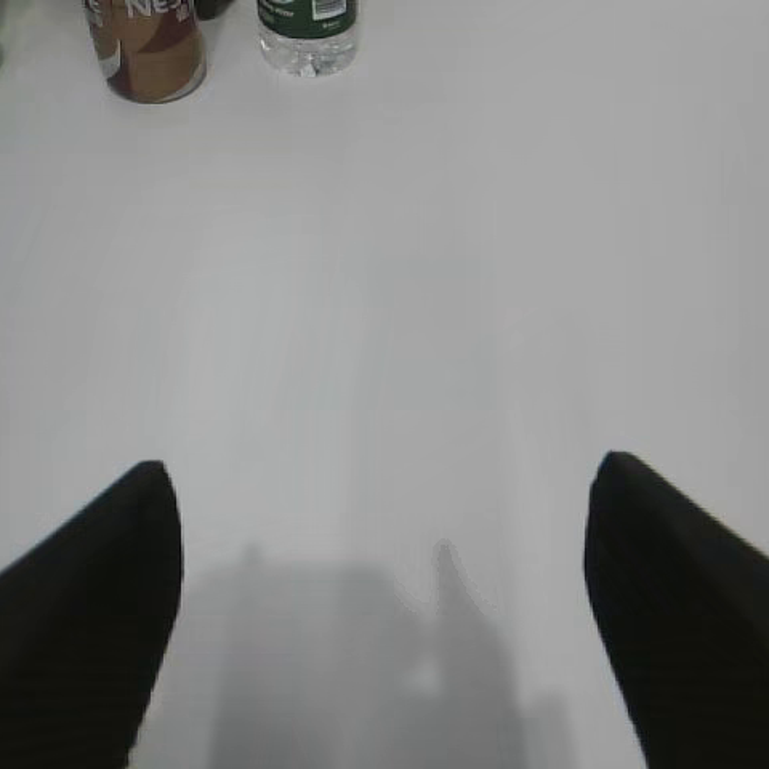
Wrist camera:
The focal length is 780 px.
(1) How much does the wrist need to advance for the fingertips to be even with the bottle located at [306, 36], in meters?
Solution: 0.283 m.
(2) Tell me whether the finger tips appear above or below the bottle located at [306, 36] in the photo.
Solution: Below.
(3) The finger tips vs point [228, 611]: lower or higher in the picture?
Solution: Higher.
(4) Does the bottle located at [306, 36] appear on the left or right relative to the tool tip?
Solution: Left.
